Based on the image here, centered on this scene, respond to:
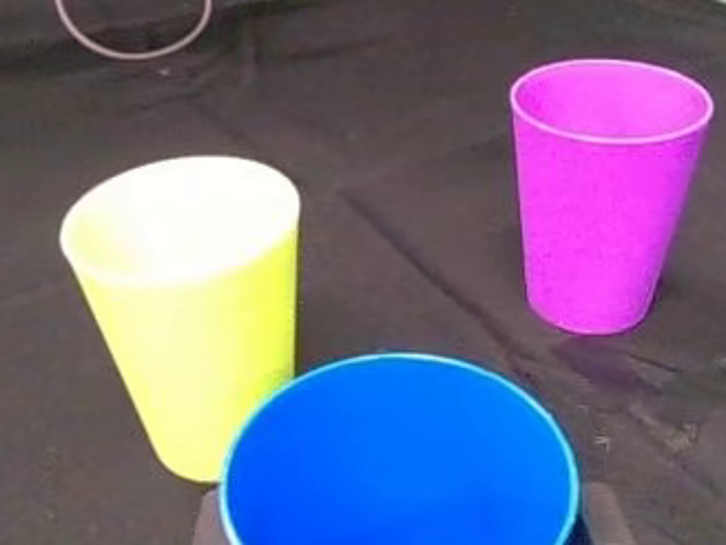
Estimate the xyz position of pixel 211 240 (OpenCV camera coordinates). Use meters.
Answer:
(-0.046, -0.010, 0.262)

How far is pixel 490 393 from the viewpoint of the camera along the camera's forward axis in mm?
174

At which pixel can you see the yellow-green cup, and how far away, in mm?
(189, 297), 210 mm

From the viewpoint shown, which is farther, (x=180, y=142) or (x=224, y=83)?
(x=224, y=83)

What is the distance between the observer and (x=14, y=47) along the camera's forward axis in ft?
1.889

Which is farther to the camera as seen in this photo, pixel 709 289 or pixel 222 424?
pixel 709 289

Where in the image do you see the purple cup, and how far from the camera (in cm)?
[612, 193], 26.7 cm

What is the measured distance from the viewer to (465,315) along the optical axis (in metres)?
0.321

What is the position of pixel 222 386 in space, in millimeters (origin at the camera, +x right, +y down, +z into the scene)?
(-38, 30, 234)

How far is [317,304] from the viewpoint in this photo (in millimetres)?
331

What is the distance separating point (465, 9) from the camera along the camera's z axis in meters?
0.588

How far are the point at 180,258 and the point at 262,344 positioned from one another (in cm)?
4.7

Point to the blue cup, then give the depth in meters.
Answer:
[397,530], 0.191 meters

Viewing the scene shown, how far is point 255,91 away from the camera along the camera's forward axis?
49.8 cm

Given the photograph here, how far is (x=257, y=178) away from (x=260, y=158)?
184 mm

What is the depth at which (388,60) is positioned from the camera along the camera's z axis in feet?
1.722

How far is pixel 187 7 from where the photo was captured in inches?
24.36

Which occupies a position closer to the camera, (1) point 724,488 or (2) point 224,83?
(1) point 724,488

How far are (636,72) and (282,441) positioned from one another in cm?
19.8

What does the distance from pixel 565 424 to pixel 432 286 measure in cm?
8.3
